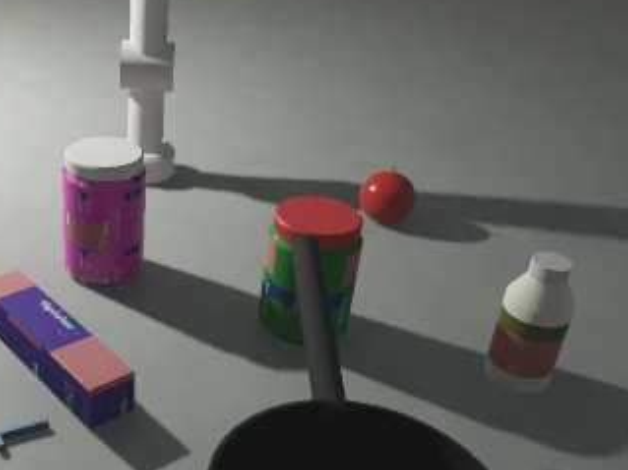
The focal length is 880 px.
**Question:** the surface at <550, 288> further from lens than the surface at <587, 319>
Return a boolean.
**Answer:** False

**Question:** Please tell me the depth of the jar near <337, 258> as seen from the camera. Use meters.
**Answer:** Depth: 0.740m.

**Question:** Looking at this photo, would you say the bottle near <532, 325> is nearer to the camera than the surface at <107, 388>? Return a boolean.
**Answer:** False

**Question:** Camera distance of the surface at <345, 105> in meters?
**Answer:** It's 1.333m away.

**Question:** How do the surface at <75, 211> and the surface at <166, 221> compare, which is closer to the camera?
**Answer:** Pretty sure it's the surface at <75, 211>.

**Question:** Please determine how far apart the bottle near <532, 325> and the jar near <337, 258> are. Use meters.
**Answer:** Estimated: 0.160m.

**Question:** How far into the scene is the surface at <2, 295>, counting from the camera in meters?
**Answer:** Maybe 0.717m.

**Question:** How far apart, point to point, are the surface at <550, 288> and the surface at <2, 295> in meters?
**Answer:** It's about 0.445m.

